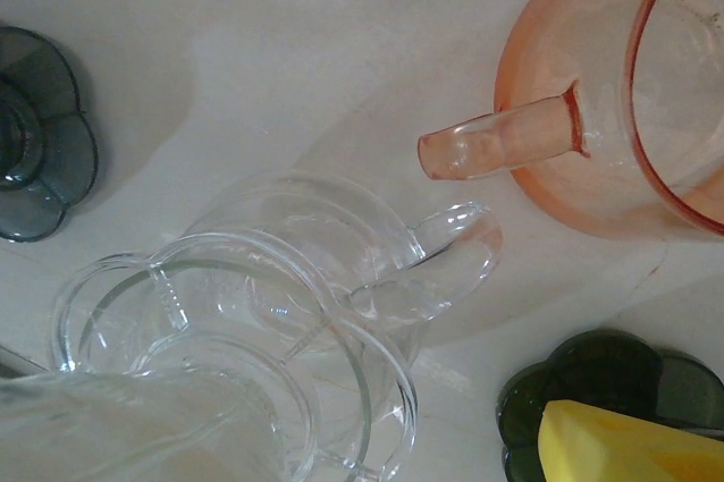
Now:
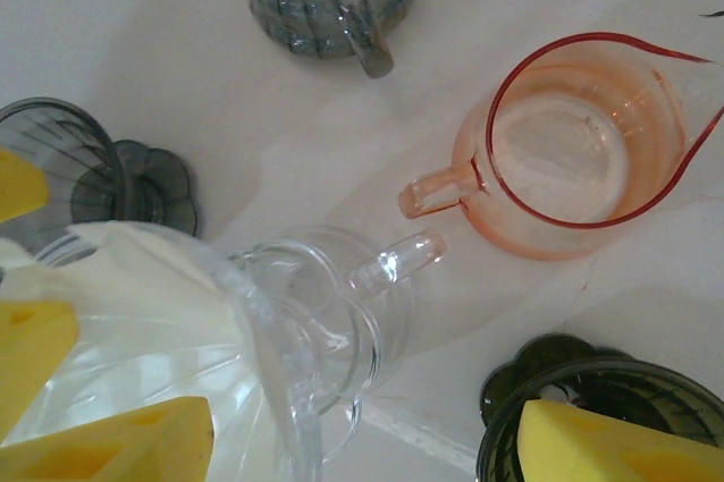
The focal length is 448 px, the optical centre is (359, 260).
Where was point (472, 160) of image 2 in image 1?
[568, 94]
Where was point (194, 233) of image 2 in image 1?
[95, 171]
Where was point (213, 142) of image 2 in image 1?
[112, 21]
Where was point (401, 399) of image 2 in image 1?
[395, 399]
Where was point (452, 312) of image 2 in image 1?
[471, 295]
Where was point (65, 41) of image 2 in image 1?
out of view
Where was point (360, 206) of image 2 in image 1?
[348, 140]
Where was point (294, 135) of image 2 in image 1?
[244, 17]
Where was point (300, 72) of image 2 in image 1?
out of view
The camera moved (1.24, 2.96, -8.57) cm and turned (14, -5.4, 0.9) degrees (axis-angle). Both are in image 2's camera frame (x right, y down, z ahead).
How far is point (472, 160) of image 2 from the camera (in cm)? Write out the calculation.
In image 1: (568, 94)
Lens distortion: small
With the camera's turn undone = (568, 94) rotated by (-14, 5.4, -0.9) degrees = (606, 202)
Parallax in x = 606 − 472 = 134 px
Pixels from centre = 606 − 359 = 247 px
Depth = (focal length × move right − pixels from centre × move ahead) ÷ parallax = (448 × 1.24 − 247 × (-8.57)) ÷ 134 = (555.52 − (-2116.79)) ÷ 134 = 2672.31 ÷ 134 = 19.9 cm
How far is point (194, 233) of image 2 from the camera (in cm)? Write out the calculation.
In image 1: (95, 171)
Lens distortion: small
With the camera's turn undone = (95, 171) rotated by (-14, 5.4, -0.9) degrees = (152, 287)
Parallax in y = 287 − 233 = 54 px
Pixels from centre = 287 − 260 = 27 px
Depth = (focal length × move down − pixels from centre × move ahead) ÷ parallax = (448 × 2.96 − 27 × (-8.57)) ÷ 54 = (1326.08 − (-231.39)) ÷ 54 = 1557.47 ÷ 54 = 28.8 cm
